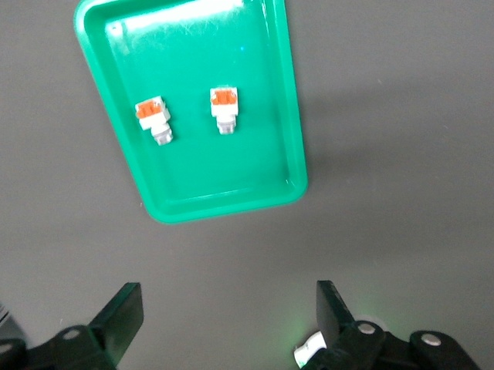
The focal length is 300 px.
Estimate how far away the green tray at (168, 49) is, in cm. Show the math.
Real size: about 25.9 cm
Opposite edges: (109, 114), (295, 89)
Apparent size = sqrt((295 - 109)^2 + (114 - 89)^2) = 188 px
Depth = focal length * real size / apparent size = 300 * 25.9 / 188 = 41.3 cm
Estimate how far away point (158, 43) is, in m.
0.403
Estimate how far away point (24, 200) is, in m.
0.505
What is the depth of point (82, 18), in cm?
36.2
